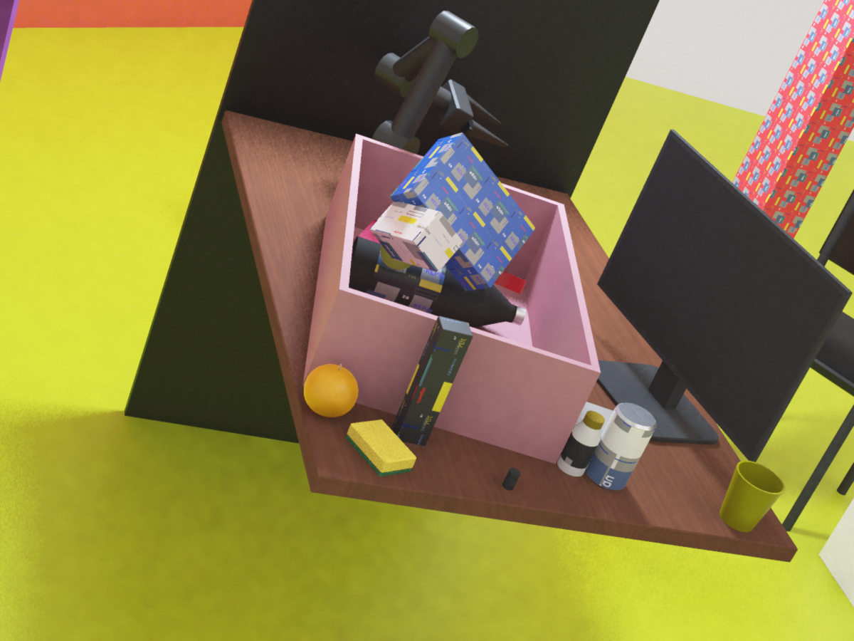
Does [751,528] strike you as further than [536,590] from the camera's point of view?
No

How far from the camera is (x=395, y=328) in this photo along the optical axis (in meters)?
2.03

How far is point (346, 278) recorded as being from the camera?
2.04 meters

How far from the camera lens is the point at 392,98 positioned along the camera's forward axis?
2931 millimetres

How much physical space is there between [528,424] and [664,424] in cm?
34.6

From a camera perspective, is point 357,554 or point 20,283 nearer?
point 357,554

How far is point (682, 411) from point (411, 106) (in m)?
0.72

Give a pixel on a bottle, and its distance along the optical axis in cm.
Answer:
(581,444), 210.8 cm

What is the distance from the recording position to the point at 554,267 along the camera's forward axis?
2466 mm

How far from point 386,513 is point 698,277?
1.17 m

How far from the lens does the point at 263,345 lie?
318.7 centimetres

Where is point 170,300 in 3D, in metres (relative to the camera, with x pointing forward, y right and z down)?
(3.071, -0.553, -0.044)

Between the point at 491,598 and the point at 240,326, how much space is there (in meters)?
0.81

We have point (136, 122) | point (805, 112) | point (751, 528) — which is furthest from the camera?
point (136, 122)

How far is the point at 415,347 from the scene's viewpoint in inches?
80.62

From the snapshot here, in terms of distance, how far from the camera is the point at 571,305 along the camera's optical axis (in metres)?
2.29

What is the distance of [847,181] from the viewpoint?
6935mm

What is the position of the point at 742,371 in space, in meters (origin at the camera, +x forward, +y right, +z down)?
(2.233, 0.495, 0.080)
